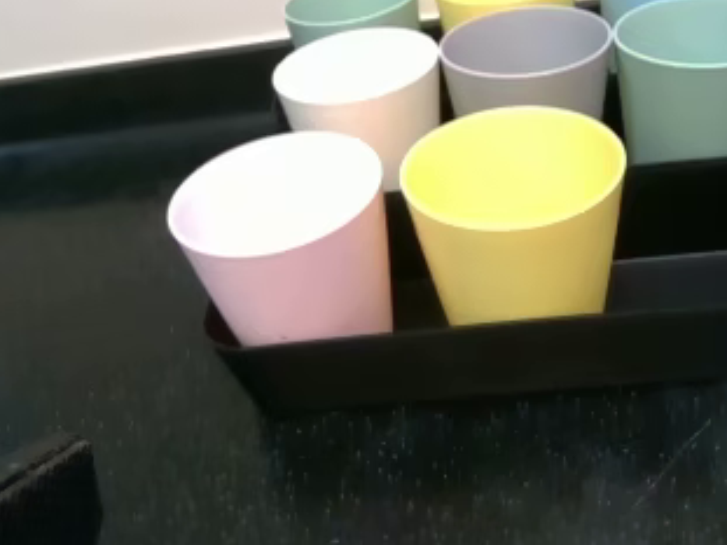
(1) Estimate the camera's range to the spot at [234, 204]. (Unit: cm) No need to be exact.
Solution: 31 cm
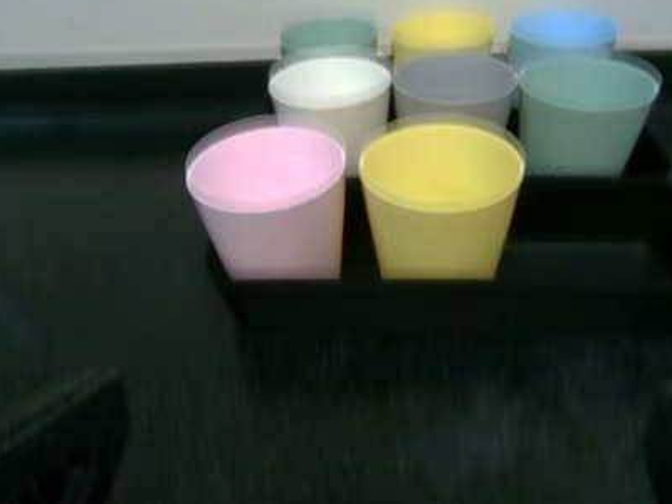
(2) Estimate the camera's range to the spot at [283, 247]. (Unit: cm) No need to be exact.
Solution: 27 cm
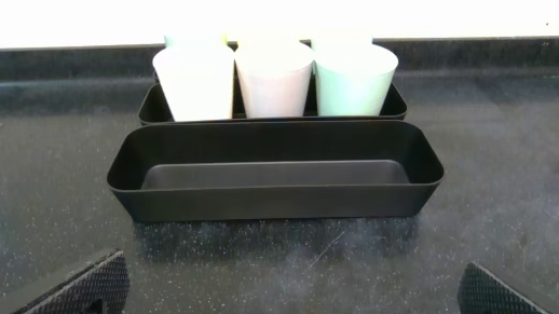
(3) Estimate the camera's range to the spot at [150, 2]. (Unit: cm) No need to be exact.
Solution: 49 cm
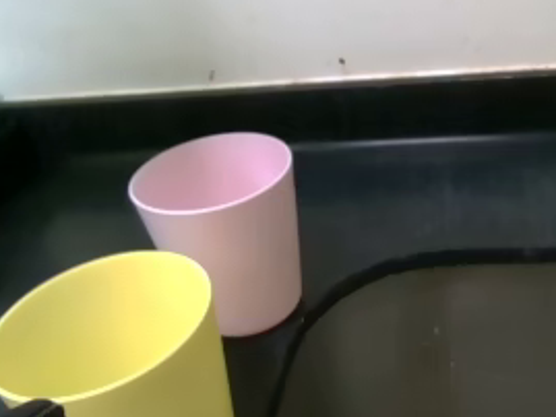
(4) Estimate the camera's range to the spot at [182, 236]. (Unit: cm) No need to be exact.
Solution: 30 cm
